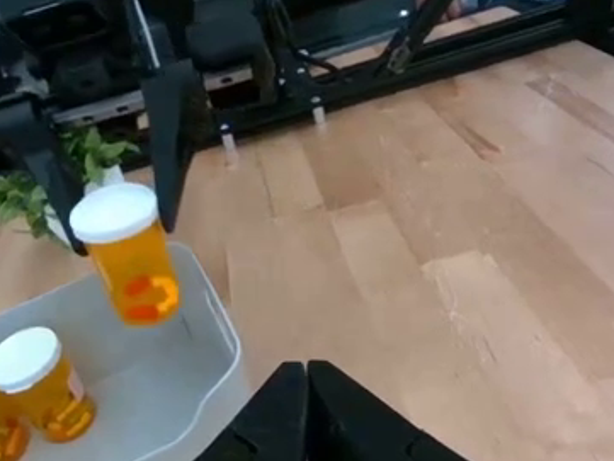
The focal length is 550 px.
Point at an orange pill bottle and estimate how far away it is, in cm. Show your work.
Position in the image: (114, 216)
Edges: (107, 186), (141, 323)
Apparent size = √((141 - 107)² + (323 - 186)²) = 141 px
Physical size ≈ 7.7 cm
Depth = focal length × physical size / apparent size = 550 × 7.7 / 141 = 30.0 cm
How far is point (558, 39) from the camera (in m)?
0.61
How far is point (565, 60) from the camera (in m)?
0.57
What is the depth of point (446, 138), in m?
0.52
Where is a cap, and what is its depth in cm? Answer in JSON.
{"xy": [22, 361], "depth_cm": 32.8}
